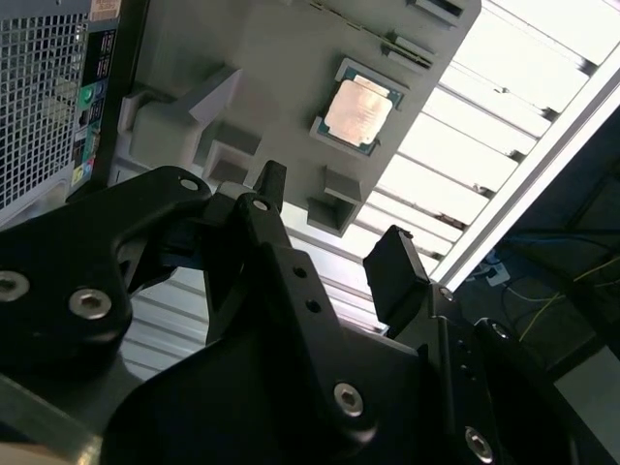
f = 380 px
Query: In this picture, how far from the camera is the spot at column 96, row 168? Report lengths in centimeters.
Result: Roughly 33.0 centimeters.
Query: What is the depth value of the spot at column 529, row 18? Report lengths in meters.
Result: The depth is 0.275 meters.
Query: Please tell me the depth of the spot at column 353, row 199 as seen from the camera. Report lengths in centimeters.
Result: 30.8 centimeters from the camera.
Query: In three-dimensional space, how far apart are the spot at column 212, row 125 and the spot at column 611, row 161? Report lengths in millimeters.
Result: They're about 1275 millimeters apart.
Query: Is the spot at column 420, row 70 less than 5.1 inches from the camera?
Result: no
